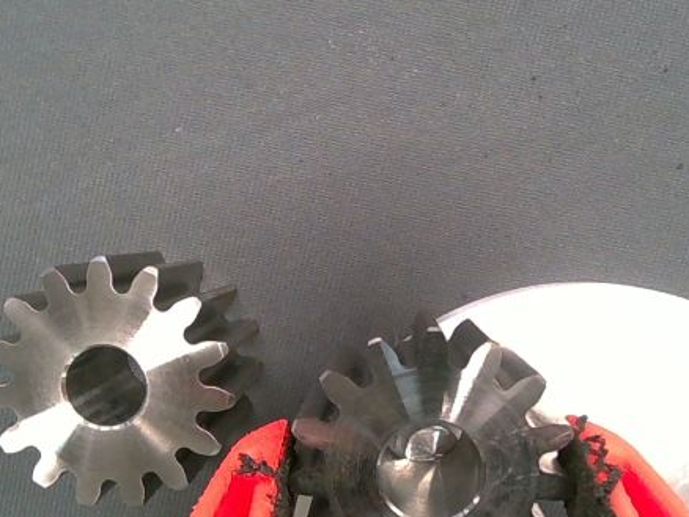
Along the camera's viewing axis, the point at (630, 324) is thirteen centimetres out.
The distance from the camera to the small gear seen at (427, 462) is nine centimetres.
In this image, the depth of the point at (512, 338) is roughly thirteen centimetres.
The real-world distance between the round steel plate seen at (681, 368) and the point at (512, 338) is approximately four centimetres.
